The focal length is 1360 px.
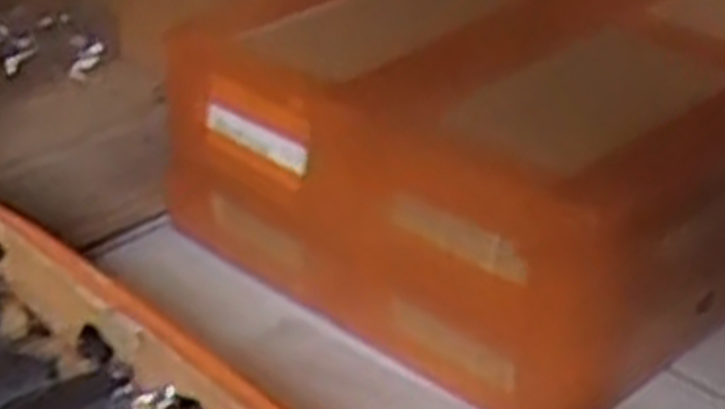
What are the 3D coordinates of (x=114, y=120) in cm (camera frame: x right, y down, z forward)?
(-22.0, -7.5, 120.6)

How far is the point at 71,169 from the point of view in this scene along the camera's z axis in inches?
45.80

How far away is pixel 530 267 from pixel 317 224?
0.184 m

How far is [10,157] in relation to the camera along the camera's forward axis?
1.127 m

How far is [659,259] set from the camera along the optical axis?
895 mm

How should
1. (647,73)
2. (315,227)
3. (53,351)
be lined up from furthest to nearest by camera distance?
1. (647,73)
2. (315,227)
3. (53,351)

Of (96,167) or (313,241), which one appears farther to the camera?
(96,167)

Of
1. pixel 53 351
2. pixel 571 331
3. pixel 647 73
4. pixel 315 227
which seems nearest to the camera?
pixel 53 351

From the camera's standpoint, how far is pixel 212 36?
3.455 ft

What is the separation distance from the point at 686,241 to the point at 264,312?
338mm

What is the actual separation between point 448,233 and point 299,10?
0.280 m

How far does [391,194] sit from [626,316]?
179 millimetres

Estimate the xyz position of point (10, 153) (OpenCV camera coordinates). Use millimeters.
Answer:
(-292, -42, 1129)

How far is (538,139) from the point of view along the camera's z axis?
101.2 centimetres

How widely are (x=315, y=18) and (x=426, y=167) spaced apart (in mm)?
193

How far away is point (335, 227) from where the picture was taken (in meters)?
0.969

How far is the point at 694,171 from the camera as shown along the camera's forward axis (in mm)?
898

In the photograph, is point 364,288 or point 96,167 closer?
point 364,288

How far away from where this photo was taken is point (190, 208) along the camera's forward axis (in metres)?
1.067

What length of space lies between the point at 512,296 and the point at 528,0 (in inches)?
13.10

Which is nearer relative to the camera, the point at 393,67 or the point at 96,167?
the point at 393,67

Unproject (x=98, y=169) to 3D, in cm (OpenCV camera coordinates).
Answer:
(-22.8, -3.0, 117.4)

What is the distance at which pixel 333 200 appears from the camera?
956 millimetres
